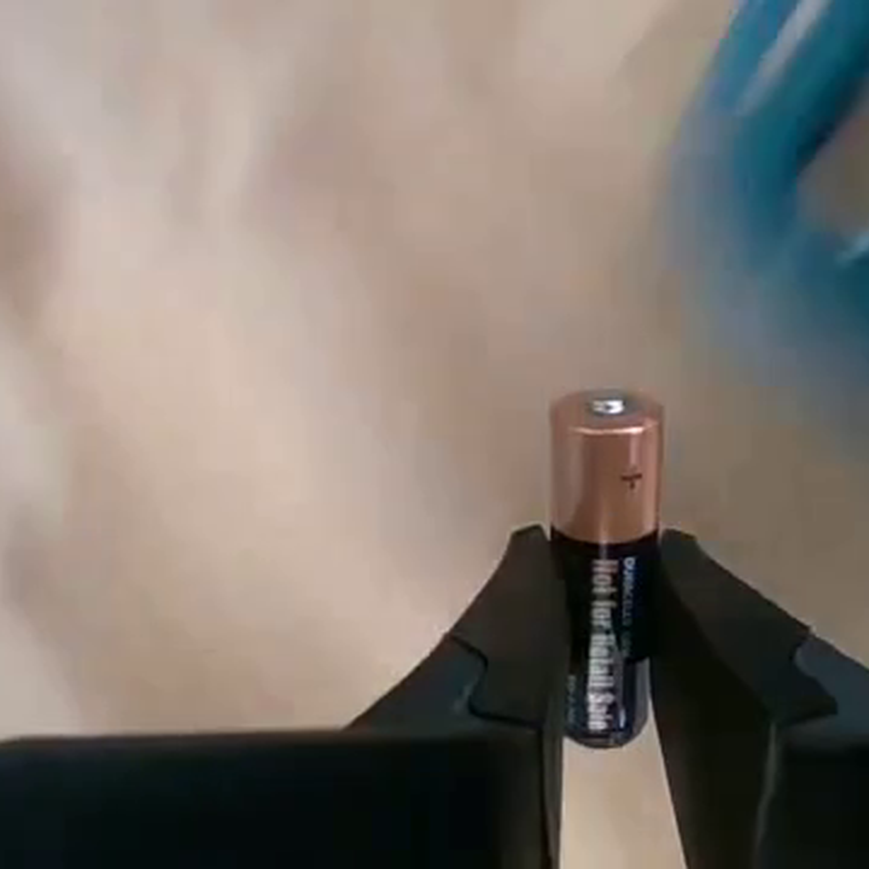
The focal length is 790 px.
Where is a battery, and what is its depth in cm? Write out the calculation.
Pixel: (609, 421)
Opposite edges: (607, 389), (607, 747)
Apparent size = 747 - 389 = 358 px
Physical size ≈ 4.3 cm
Distance = focal length * physical size / apparent size = 790 * 4.3 / 358 = 9.5 cm
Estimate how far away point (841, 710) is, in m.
0.061
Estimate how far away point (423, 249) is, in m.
0.176
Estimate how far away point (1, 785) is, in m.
0.035
